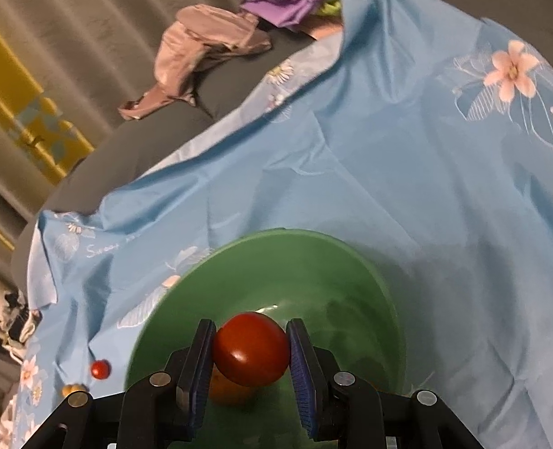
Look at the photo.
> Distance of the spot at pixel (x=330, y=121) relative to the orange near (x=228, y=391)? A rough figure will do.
That's roughly 0.39 metres.
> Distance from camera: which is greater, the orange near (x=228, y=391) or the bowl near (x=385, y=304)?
Looks like the orange.
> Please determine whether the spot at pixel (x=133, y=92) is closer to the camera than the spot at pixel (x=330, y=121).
no
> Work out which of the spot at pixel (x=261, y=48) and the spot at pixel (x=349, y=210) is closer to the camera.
The nearer one is the spot at pixel (x=349, y=210).
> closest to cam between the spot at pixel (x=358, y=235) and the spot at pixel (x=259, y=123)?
Should be the spot at pixel (x=358, y=235).
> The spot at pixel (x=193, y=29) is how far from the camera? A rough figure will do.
The spot at pixel (x=193, y=29) sits about 0.45 metres away.
